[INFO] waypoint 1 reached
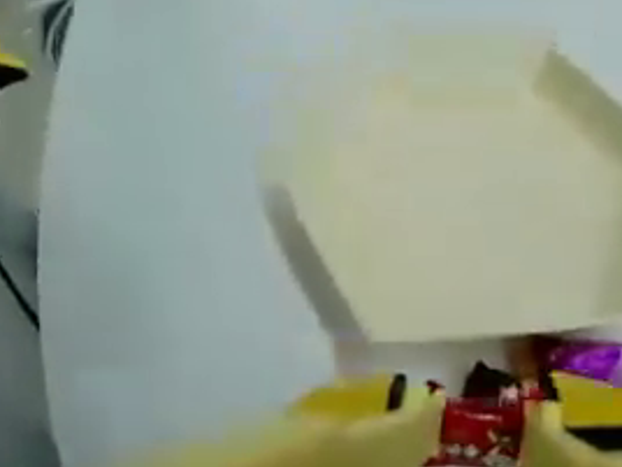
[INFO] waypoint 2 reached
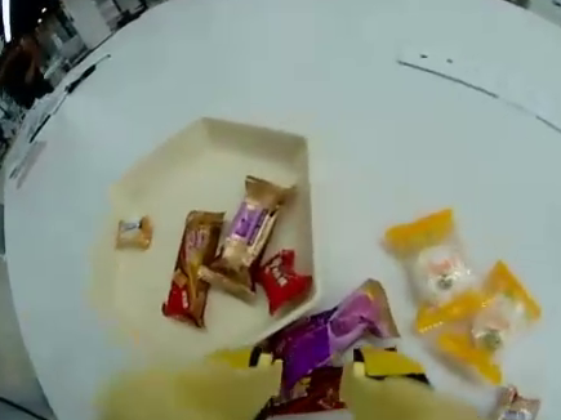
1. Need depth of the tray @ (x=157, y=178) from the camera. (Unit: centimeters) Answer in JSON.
{"estimate_cm": 24.3}
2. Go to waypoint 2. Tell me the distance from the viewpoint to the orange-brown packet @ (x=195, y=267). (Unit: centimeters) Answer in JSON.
{"estimate_cm": 17.6}
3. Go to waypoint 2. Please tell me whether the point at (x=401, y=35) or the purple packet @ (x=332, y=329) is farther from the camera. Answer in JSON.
{"estimate": "point at (x=401, y=35)"}
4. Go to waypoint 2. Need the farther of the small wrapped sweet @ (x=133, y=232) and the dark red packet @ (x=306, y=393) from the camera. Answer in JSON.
{"estimate": "small wrapped sweet"}
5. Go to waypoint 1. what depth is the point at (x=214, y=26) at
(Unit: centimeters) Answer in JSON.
{"estimate_cm": 41.6}
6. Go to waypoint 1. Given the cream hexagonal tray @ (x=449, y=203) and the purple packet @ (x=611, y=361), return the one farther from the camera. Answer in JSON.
{"estimate": "cream hexagonal tray"}
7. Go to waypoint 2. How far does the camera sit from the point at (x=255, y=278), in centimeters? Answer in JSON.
{"estimate_cm": 16.7}
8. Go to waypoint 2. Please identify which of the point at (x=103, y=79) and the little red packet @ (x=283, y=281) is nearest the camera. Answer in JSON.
{"estimate": "little red packet @ (x=283, y=281)"}
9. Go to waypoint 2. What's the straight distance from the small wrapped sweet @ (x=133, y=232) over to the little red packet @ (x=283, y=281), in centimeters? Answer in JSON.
{"estimate_cm": 15.0}
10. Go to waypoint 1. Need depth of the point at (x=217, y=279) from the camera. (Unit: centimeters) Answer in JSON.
{"estimate_cm": 27.1}
